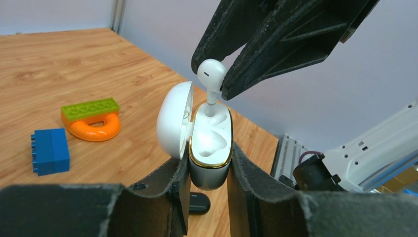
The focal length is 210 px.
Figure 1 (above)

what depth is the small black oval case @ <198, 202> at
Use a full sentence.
The distance from the camera to the small black oval case @ <198, 202> is 1.7 in.

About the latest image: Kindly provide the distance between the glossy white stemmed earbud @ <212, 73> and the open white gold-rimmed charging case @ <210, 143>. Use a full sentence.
The Euclidean distance from the glossy white stemmed earbud @ <212, 73> to the open white gold-rimmed charging case @ <210, 143> measures 1.4 in.

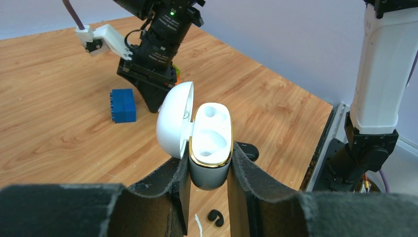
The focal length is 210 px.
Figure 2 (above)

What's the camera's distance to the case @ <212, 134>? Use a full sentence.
The case @ <212, 134> lies at roughly 4.4 in from the camera.

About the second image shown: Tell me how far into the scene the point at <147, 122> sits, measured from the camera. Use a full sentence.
The point at <147, 122> has a depth from the camera of 16.7 in.

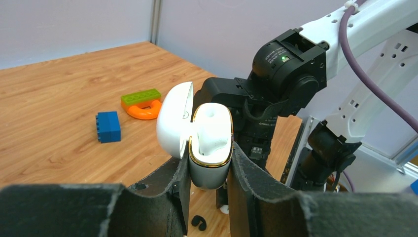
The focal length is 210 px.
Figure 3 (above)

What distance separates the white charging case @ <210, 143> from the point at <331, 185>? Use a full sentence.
The Euclidean distance from the white charging case @ <210, 143> to the point at <331, 185> measures 20.7 in.

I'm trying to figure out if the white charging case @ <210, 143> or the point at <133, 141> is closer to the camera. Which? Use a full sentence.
Of the point at <133, 141> and the white charging case @ <210, 143>, the one nearer the lens is the white charging case @ <210, 143>.

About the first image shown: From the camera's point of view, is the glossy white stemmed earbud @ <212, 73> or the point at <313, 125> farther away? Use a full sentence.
Between the point at <313, 125> and the glossy white stemmed earbud @ <212, 73>, the one lying at greater depth is the point at <313, 125>.

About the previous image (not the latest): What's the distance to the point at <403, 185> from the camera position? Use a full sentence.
From the lens, the point at <403, 185> is about 19.5 in away.

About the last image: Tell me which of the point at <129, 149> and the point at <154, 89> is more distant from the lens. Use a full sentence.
Between the point at <129, 149> and the point at <154, 89>, the one lying at greater depth is the point at <154, 89>.

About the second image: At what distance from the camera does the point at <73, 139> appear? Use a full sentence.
By my estimate, the point at <73, 139> is 14.1 in from the camera.

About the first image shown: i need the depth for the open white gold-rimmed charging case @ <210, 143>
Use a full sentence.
The open white gold-rimmed charging case @ <210, 143> appears at a camera distance of 4.3 in.

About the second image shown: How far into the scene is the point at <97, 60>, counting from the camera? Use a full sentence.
The point at <97, 60> is at a depth of 20.3 in.

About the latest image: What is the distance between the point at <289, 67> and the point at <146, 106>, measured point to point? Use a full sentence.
A string stretched from the point at <289, 67> to the point at <146, 106> would measure 16.1 in.

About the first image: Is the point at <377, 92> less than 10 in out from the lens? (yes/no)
no

